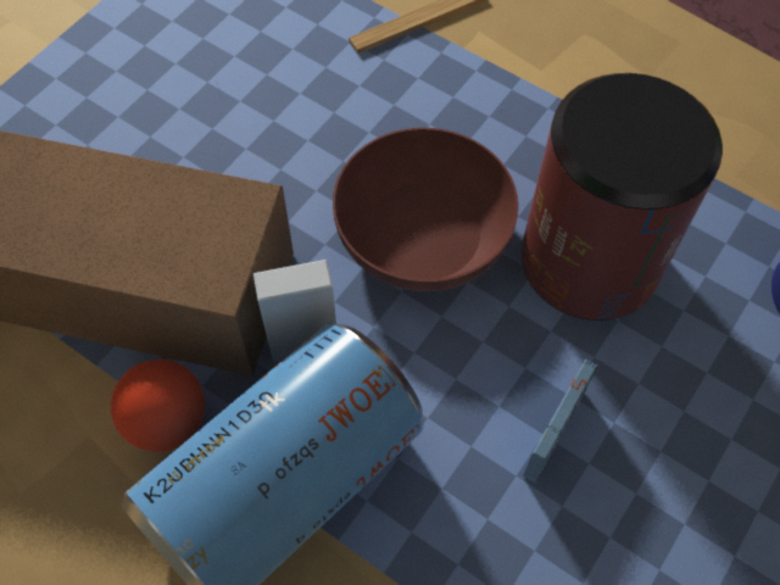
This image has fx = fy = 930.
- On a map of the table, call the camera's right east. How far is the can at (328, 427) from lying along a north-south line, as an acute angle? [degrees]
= 45
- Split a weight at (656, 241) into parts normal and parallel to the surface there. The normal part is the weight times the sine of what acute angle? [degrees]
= 0
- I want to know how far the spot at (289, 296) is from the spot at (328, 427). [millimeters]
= 64
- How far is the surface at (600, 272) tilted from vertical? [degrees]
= 0
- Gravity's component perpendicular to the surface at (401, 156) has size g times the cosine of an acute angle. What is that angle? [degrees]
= 59
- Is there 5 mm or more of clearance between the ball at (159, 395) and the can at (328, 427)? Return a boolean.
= True
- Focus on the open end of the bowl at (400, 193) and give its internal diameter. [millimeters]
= 93
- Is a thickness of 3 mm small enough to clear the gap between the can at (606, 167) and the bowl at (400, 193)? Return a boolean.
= True
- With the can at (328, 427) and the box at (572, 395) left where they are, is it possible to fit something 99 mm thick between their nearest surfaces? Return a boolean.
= False
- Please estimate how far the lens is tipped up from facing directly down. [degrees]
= 29
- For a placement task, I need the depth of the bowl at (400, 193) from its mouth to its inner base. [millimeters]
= 28
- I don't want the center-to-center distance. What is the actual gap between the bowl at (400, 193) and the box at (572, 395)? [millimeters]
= 67
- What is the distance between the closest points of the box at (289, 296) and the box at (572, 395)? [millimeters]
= 110
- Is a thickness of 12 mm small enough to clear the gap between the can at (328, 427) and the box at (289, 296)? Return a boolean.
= False
